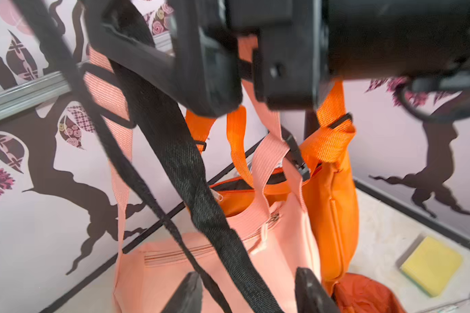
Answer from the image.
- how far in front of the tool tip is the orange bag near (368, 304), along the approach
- 7.5 inches
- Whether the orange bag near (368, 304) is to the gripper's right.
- yep
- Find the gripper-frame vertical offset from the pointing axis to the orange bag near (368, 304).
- down: 12.6 inches
